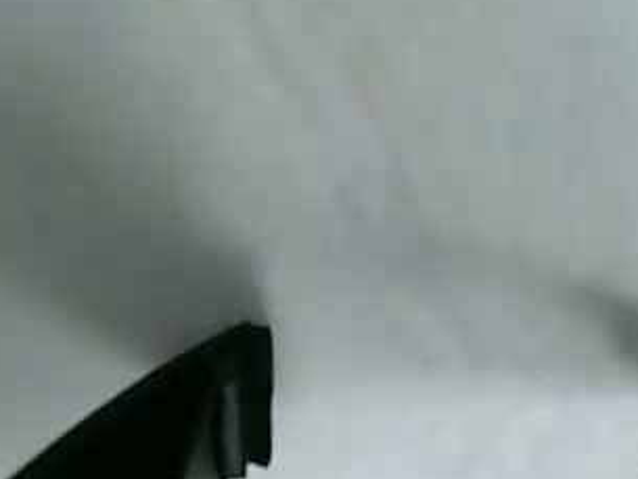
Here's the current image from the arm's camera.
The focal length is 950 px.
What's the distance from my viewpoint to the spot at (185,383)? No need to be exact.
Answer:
12cm.
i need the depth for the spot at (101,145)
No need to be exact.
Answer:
14cm.
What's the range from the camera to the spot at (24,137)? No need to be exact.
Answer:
13cm.
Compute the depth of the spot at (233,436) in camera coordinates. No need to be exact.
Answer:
12cm.
